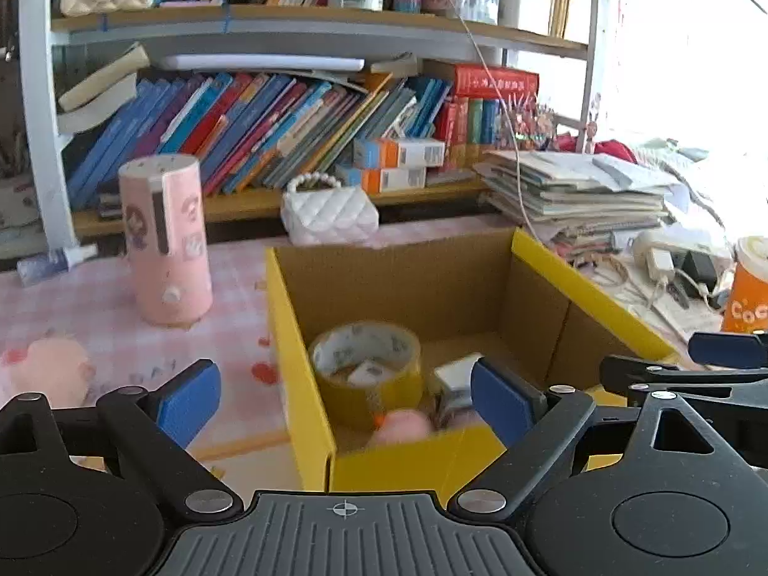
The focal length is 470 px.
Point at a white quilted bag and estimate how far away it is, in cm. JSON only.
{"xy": [330, 210], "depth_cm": 64.6}
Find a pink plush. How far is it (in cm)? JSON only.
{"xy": [35, 372], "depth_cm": 27.9}
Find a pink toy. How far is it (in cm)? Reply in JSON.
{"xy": [405, 425], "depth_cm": 30.3}
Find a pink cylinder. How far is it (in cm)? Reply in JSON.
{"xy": [165, 247], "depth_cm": 42.3}
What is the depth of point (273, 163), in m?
0.741
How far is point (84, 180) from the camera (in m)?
0.623
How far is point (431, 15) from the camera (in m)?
0.644
